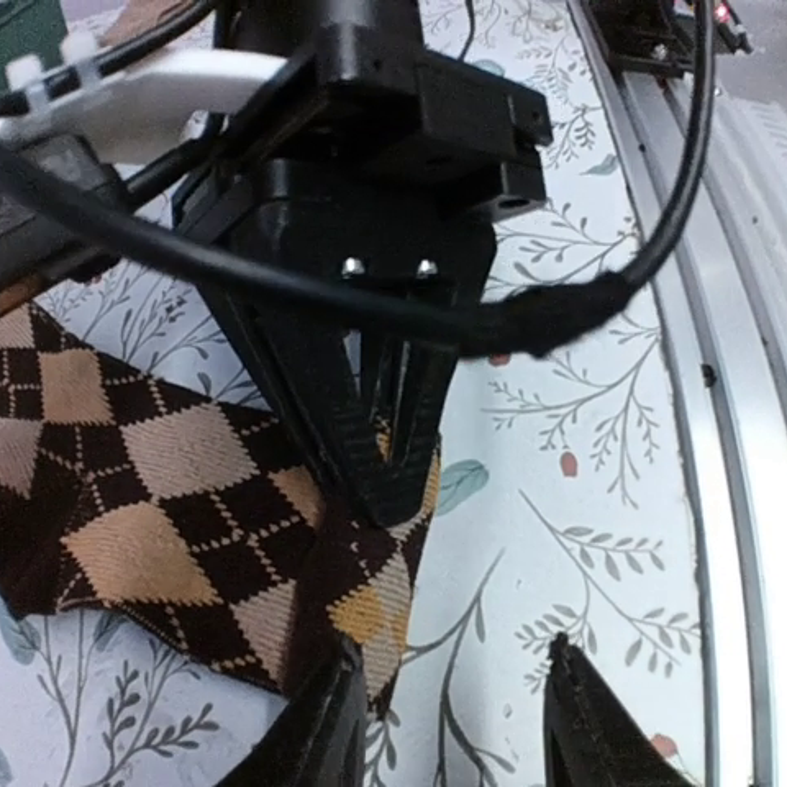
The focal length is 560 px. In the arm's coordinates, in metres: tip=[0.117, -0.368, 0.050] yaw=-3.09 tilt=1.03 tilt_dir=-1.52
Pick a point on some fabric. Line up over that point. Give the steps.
Fabric: pixel (123, 492)
Going straight down, the gripper lands at: (456, 681)
Gap right in the image ≈ -0.101 m
Gap up in the image ≈ 0.046 m
Image right, in the arm's axes = (cos(yaw), sin(yaw)) = (cos(-3.09), sin(-3.09)) = (-0.999, -0.052)
Image up, in the arm's axes = (-sin(yaw), cos(yaw)) = (0.052, -0.999)
Move = gap right × image right + gap up × image up = -0.101 × (-0.999, -0.052) + 0.046 × (0.052, -0.999) = (0.103, -0.041) m
Target = tip + move = (0.117, -0.368) + (0.103, -0.041) = (0.220, -0.409) m
Length of the move = √(0.103² + (-0.041)²) = 0.111 m
Lined up before moving (within 0.02 m)? 0.111 ≥ 0.02, so no
